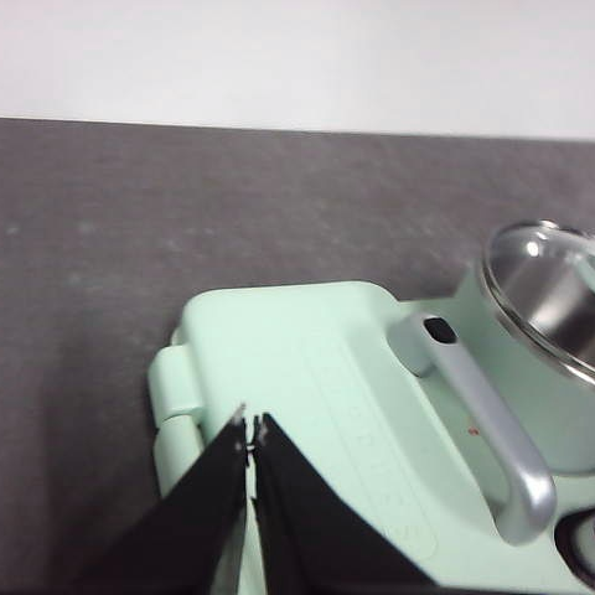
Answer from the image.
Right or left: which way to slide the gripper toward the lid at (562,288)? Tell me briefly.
right
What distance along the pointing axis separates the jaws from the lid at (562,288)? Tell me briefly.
Approximately 25.8 centimetres.
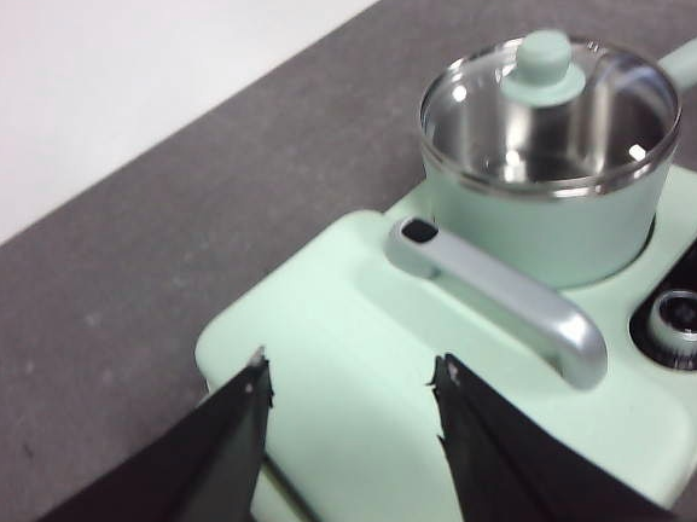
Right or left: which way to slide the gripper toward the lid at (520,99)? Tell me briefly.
right
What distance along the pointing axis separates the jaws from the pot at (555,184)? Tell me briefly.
Approximately 17.8 centimetres.
